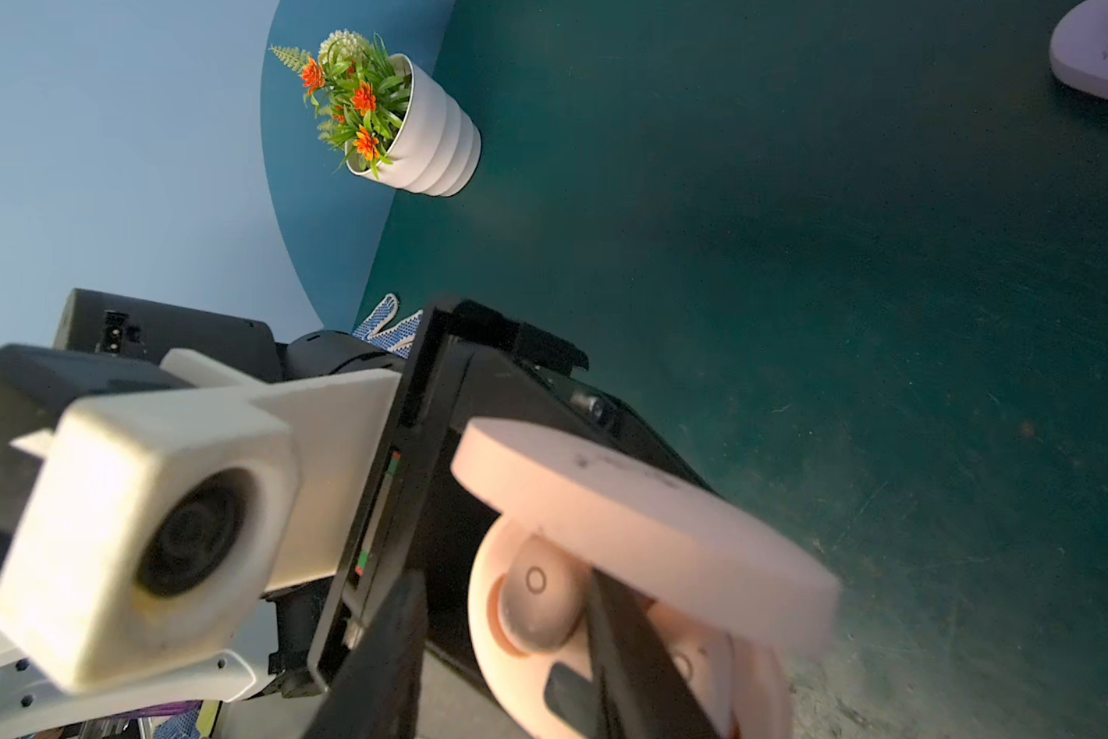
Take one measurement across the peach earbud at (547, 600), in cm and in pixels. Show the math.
Actual size ≈ 1.4 cm
Edges: (502, 582), (581, 614)
Apparent size = sqrt((581 - 502)^2 + (614 - 582)^2) = 85 px
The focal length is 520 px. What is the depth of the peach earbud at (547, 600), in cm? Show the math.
Distance = focal length * actual size / apparent size = 520 * 1.4 / 85 = 8.6 cm
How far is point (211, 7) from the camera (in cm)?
60.1
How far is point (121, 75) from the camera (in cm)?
56.4
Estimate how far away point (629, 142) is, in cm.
46.8
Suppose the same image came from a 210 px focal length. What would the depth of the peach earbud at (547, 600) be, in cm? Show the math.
Distance = focal length * actual size / apparent size = 210 * 1.4 / 85 = 3.5 cm
